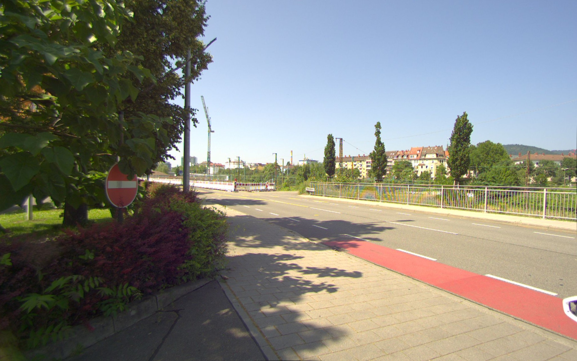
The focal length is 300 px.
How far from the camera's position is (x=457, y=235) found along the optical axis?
8.36 metres

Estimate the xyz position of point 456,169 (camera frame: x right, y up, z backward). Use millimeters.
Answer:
(10157, 785, -18190)

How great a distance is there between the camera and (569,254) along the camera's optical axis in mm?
6312

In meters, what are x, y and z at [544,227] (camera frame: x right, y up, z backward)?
(8.90, -1.52, -10.39)

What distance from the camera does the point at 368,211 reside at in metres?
14.6

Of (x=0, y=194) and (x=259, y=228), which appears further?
(x=259, y=228)

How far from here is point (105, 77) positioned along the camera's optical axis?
2.86 m

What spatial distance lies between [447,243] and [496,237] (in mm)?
1950

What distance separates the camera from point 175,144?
851 cm

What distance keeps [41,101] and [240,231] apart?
5.05 meters

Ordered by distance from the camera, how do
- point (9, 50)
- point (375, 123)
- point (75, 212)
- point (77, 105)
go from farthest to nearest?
point (375, 123)
point (75, 212)
point (77, 105)
point (9, 50)

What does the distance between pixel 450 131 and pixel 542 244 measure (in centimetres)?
1245

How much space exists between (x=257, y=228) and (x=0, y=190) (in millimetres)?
6142

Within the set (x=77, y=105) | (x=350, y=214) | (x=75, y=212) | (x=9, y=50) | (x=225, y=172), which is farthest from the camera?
(x=225, y=172)

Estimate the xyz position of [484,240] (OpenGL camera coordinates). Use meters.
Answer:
(5.01, -1.44, -7.65)

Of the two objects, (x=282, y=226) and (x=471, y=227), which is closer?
(x=282, y=226)

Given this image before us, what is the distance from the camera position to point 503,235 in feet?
27.7

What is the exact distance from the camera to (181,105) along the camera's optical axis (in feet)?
24.3

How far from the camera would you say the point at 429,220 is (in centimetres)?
1139

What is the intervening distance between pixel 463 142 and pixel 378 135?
23.4ft

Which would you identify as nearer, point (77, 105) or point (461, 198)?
point (77, 105)

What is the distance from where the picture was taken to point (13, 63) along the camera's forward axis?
2.39m

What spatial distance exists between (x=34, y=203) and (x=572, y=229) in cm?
1439
